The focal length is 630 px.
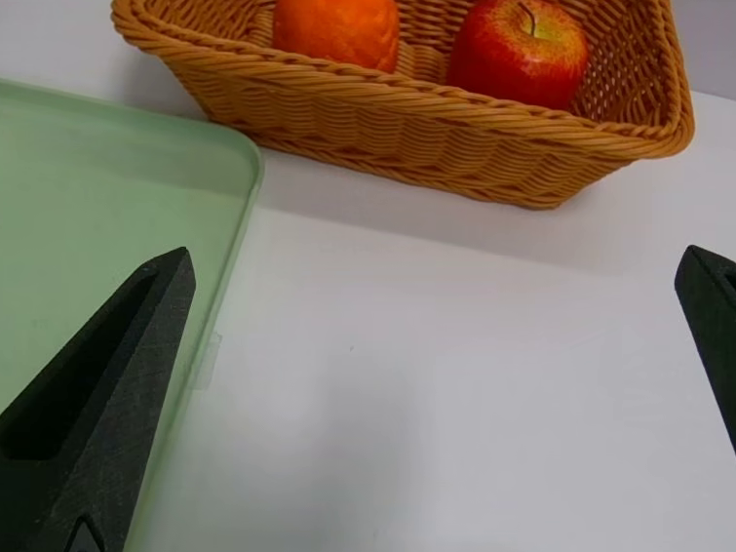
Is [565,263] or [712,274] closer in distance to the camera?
[712,274]

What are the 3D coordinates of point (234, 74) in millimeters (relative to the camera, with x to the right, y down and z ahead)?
(-61, -93, 296)

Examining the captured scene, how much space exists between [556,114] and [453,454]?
166 mm

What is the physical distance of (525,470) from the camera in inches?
11.22

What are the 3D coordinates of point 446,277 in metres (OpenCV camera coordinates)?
(0.043, 0.001, 0.344)

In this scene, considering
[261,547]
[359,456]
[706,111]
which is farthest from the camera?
[706,111]

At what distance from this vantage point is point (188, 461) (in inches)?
10.51

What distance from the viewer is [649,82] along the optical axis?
1.151 ft

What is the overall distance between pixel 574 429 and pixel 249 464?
6.06 inches

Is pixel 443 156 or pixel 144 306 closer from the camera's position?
pixel 144 306

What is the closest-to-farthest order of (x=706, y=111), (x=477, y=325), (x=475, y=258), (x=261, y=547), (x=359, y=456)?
(x=261, y=547)
(x=359, y=456)
(x=477, y=325)
(x=475, y=258)
(x=706, y=111)

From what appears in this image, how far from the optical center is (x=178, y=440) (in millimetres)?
271

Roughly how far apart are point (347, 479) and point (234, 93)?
7.91 inches

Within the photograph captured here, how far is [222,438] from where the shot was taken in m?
0.275

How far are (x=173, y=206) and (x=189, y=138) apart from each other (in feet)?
0.164

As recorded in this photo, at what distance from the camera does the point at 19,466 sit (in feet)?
0.231

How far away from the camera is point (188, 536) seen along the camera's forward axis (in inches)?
9.80

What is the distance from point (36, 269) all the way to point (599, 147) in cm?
27.6

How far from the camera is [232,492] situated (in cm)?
26.2

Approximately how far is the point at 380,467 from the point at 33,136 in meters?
0.265

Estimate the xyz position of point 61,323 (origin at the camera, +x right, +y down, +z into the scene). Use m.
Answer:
(-0.142, 0.022, 0.295)

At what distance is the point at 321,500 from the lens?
0.265 m
